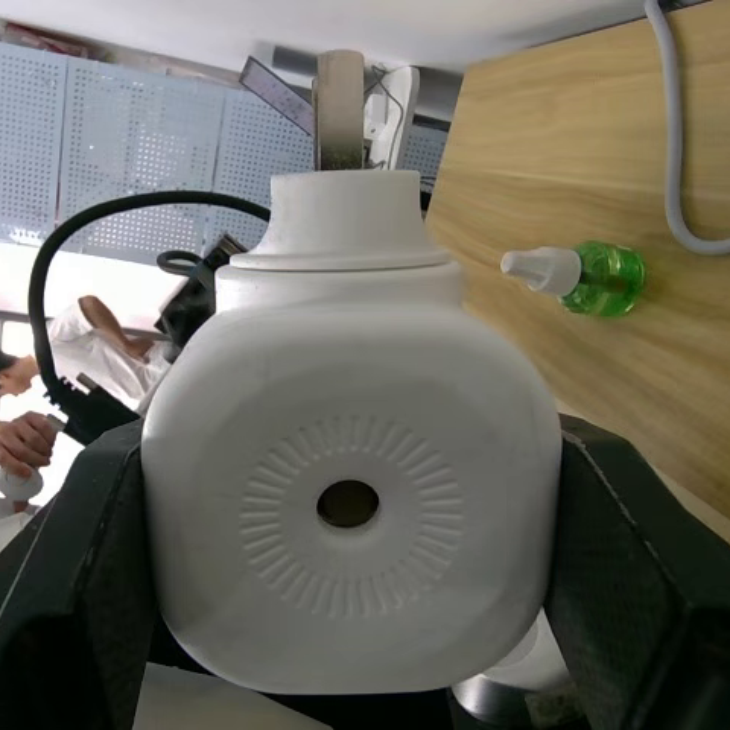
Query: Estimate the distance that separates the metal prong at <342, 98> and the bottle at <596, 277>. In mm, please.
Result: 310 mm
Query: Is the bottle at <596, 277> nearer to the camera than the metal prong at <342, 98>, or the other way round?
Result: the metal prong
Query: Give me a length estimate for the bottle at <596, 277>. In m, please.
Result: 0.070 m
